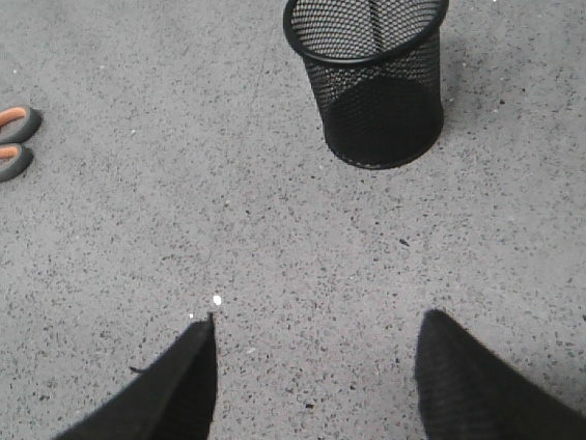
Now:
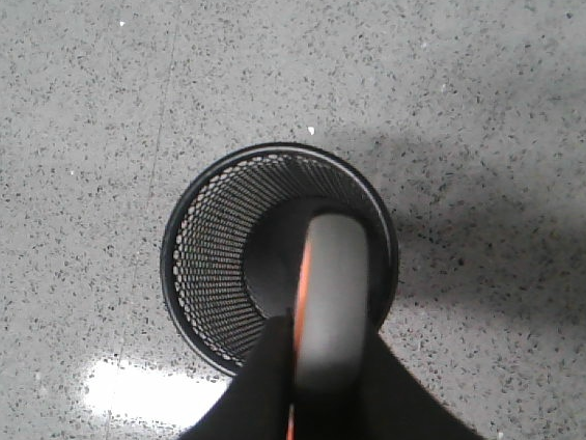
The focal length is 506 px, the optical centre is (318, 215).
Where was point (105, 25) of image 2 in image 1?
[230, 11]
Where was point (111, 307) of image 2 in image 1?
[221, 166]
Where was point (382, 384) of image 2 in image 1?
on the gripper
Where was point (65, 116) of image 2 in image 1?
[197, 61]
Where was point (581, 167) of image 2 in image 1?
out of view
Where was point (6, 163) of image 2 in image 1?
[151, 91]
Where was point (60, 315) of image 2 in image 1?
[180, 175]
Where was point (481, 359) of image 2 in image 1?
[532, 162]
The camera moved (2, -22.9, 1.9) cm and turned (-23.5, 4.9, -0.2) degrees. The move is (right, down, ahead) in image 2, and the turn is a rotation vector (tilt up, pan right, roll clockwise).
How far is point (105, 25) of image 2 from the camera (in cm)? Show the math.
Match in image 1: (230, 11)
Lens distortion: small
Without the rotation = (230, 11) rotated by (23.5, -4.9, 0.2) degrees = (149, -310)
Disparity in y = -310 - 25 = -335 px
Pixels from centre = -310 - 215 = -525 px
Depth = (focal length * move down - pixels from centre * move ahead) / disparity = (506 * (-22.9) - (-525) * 1.9) / (-335) = (-11587.4 - (-997.5)) / (-335) = -10589.9 / (-335) = 31.6 cm
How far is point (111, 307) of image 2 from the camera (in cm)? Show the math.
Match in image 1: (221, 166)
Lens distortion: small
Without the rotation = (221, 166) rotated by (23.5, -4.9, 0.2) degrees = (158, -70)
Disparity in y = -70 - 307 = -377 px
Pixels from centre = -70 - 215 = -285 px
Depth = (focal length * move down - pixels from centre * move ahead) / disparity = (506 * (-22.9) - (-285) * 1.9) / (-377) = (-11587.4 - (-541.5)) / (-377) = -11045.9 / (-377) = 29.3 cm
